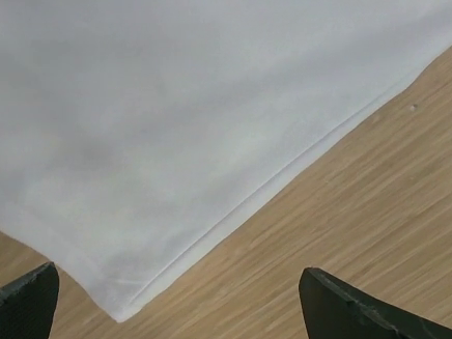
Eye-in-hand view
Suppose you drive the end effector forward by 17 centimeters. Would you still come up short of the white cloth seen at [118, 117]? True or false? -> False
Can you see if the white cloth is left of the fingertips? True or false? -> True
